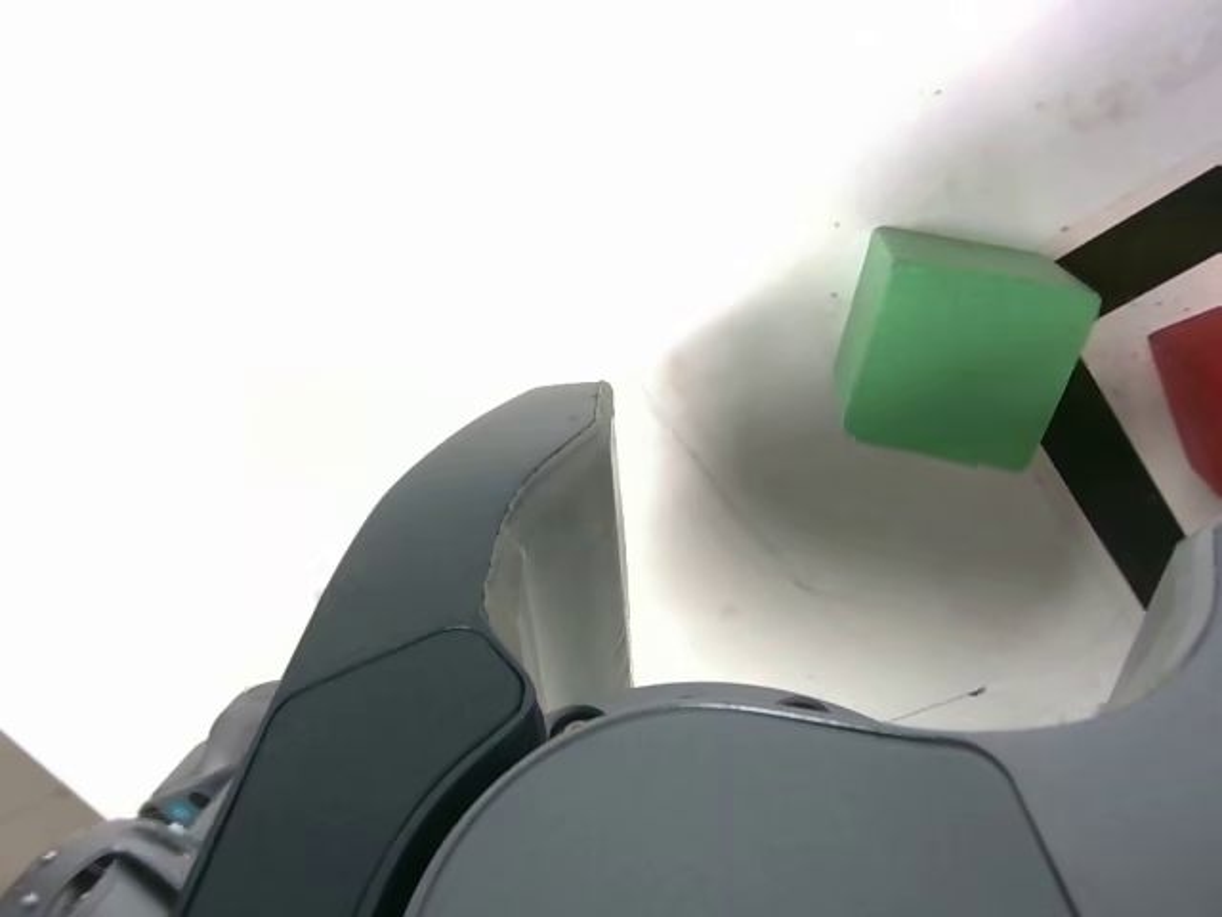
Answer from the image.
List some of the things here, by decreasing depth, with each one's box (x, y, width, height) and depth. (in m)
red cube: [1149, 308, 73, 189]; 0.165 m
green cube: [834, 227, 266, 243]; 0.151 m

